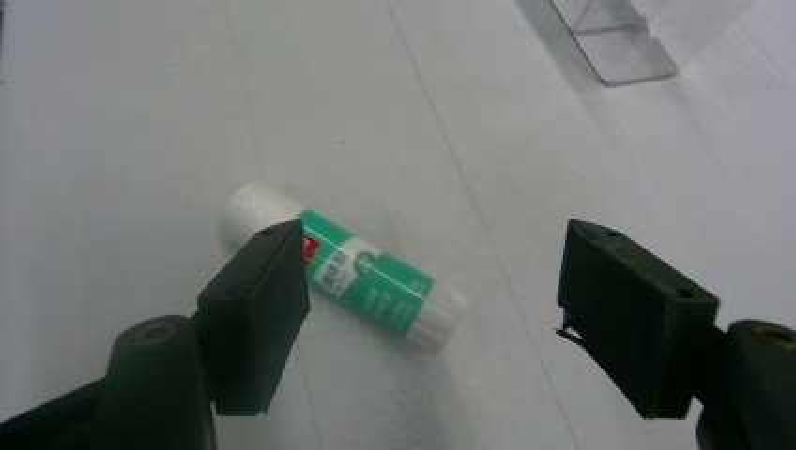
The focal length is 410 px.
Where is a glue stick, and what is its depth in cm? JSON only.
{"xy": [357, 274], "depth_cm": 14.6}
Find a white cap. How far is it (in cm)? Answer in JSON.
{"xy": [261, 209], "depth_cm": 15.1}
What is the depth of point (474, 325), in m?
0.170
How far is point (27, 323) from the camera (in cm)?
14.9
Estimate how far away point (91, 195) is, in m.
0.171
